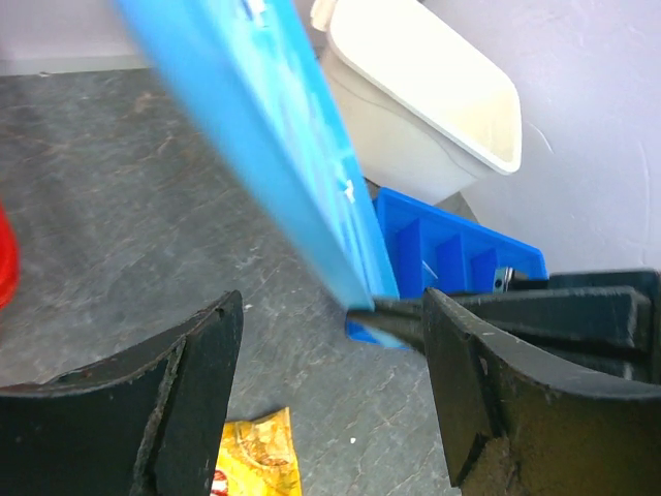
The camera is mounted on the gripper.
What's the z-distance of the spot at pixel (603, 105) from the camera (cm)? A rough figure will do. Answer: 62
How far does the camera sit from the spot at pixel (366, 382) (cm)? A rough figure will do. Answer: 52
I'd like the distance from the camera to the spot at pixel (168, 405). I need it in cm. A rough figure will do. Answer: 8
